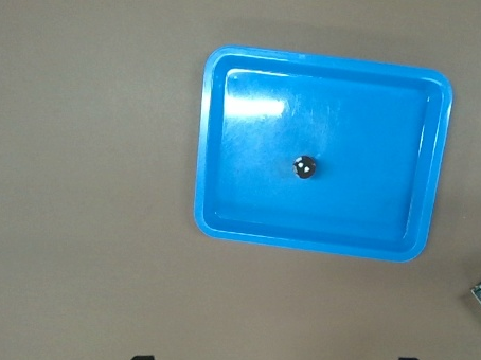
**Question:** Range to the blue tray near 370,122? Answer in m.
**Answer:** 0.580 m

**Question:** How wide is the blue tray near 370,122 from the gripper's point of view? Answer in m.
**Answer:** 0.330 m

